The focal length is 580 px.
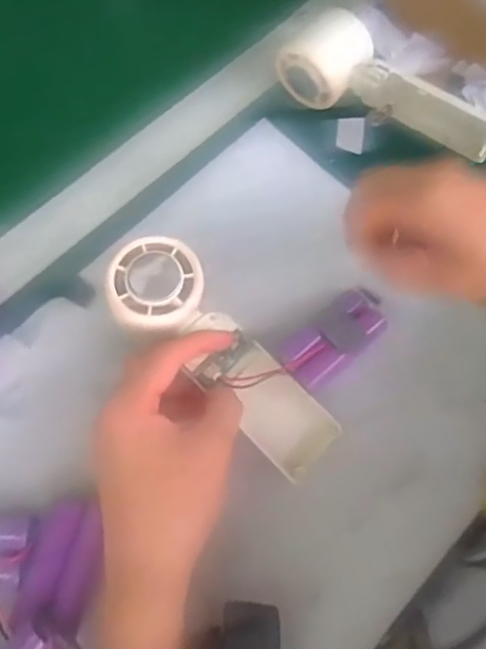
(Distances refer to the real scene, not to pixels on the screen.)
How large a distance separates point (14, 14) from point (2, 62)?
6.4 centimetres

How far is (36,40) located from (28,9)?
3.9 cm

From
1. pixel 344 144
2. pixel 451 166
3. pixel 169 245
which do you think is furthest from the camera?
pixel 344 144

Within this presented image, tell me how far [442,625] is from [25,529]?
247 millimetres

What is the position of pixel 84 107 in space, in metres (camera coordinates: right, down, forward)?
(-0.232, -0.318, 0.837)

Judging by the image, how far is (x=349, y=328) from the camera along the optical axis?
0.361 metres

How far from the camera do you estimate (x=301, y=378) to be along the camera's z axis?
1.186 ft

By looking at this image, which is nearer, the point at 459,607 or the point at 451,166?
the point at 451,166

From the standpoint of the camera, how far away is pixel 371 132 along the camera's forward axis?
1.401 feet

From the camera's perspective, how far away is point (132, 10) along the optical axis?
31.66 inches

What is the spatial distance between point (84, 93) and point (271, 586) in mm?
726

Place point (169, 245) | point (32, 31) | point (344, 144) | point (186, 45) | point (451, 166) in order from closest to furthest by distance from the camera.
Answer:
1. point (451, 166)
2. point (169, 245)
3. point (344, 144)
4. point (32, 31)
5. point (186, 45)

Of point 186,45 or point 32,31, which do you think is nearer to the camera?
point 32,31

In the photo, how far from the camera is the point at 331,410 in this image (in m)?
0.358

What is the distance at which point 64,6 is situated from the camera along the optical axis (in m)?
0.768

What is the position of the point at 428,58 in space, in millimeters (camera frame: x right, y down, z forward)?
(148, -212, 433)

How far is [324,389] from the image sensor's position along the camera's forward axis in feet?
1.180

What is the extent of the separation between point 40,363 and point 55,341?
0.053 feet

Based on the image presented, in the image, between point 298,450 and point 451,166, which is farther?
point 298,450

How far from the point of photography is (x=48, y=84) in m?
0.800

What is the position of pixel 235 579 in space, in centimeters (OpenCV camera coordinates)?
(-0.3, 13.5, 33.8)

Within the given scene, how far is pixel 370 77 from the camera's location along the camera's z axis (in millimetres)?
392

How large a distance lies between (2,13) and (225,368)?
64.5 centimetres
